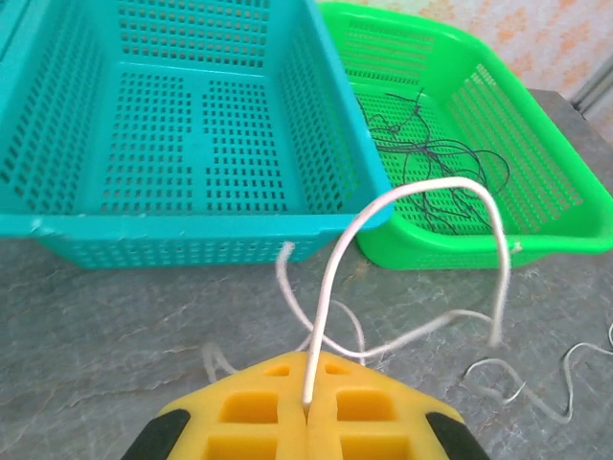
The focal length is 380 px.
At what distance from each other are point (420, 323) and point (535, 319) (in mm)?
134

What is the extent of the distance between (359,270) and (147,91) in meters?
0.309

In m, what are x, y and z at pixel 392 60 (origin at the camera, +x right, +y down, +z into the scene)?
(0.128, -0.240, 0.530)

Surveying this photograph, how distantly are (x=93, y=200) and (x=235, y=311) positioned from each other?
158 mm

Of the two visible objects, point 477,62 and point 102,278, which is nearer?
point 102,278

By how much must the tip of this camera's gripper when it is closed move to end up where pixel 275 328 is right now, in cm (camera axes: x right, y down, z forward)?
(-2.3, 4.4, 21.0)

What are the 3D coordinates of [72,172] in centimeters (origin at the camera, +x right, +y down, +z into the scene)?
(-19.0, -4.9, 30.9)

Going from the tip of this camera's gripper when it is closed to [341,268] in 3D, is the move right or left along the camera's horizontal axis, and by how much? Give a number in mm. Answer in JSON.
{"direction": "right", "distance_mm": 36}

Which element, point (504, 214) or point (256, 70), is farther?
point (256, 70)

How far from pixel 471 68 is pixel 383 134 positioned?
166mm

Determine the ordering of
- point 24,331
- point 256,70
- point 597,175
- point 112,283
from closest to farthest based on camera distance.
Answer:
point 24,331
point 112,283
point 256,70
point 597,175

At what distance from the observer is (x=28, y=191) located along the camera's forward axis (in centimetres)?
24.5

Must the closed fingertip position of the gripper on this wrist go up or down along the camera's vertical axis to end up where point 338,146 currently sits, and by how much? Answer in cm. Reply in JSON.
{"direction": "up", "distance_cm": 10.7}

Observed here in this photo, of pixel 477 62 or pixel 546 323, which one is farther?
pixel 477 62

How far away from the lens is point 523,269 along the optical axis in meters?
0.413

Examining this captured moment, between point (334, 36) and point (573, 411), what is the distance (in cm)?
48.2

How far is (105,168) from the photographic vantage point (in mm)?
349

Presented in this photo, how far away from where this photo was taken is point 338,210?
1.013ft

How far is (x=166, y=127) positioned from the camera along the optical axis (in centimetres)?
39.6

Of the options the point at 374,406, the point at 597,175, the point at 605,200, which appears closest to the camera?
the point at 374,406

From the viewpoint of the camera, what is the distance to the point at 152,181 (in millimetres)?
352

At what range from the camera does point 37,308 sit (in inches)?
10.54

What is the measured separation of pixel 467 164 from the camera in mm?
490

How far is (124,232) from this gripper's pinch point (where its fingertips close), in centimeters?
14.9

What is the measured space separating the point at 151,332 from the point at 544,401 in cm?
33.3

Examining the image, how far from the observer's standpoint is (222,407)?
0.068 meters

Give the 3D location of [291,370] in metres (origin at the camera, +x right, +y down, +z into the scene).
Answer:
(-0.002, 0.030, 0.081)
